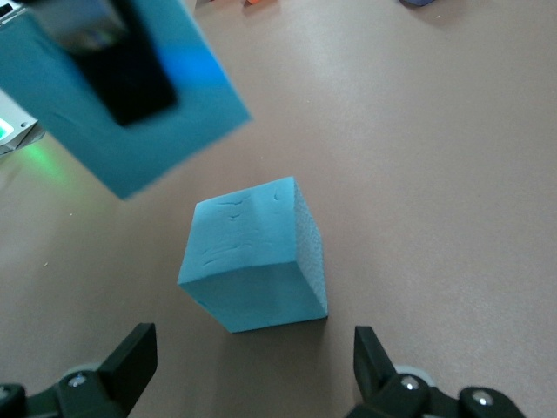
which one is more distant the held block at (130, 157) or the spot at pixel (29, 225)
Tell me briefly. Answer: The spot at pixel (29, 225) is farther.
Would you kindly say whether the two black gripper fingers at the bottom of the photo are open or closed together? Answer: Open, spread apart
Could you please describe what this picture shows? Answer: A robot's view of a smooth brownish surface with a light-blue block in the middle, another blue piece with a dark object over it at the upper left, and two black gripper fingers at the bottom.
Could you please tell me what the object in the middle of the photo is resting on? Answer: It is resting on a smooth, brownish-grey surface.
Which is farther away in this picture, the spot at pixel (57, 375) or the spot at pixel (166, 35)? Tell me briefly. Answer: Looks like the spot at pixel (57, 375).
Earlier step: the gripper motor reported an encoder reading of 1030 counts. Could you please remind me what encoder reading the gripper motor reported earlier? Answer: 1030 counts
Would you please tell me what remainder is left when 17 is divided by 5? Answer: 2
